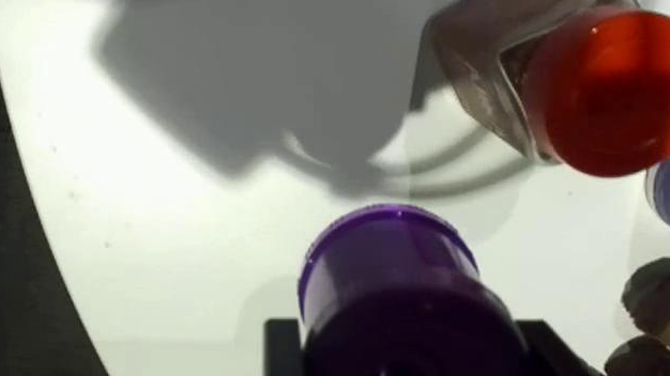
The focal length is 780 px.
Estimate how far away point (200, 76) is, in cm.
30.1
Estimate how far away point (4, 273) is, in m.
1.189
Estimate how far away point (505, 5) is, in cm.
25.2
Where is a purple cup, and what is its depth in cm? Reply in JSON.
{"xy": [416, 350], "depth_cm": 14.1}
